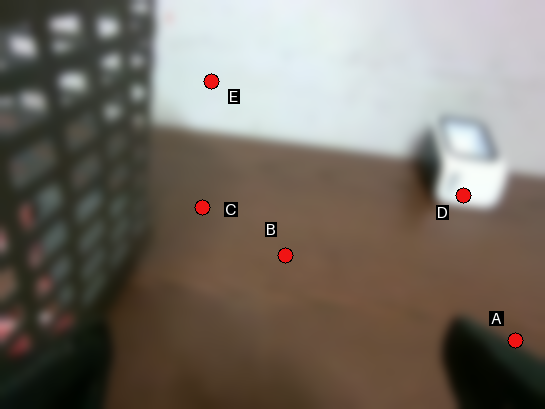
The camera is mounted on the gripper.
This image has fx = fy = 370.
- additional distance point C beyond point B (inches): 2.3
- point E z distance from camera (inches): 22.8
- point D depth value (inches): 19.2
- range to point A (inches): 12.3
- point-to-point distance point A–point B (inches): 8.6
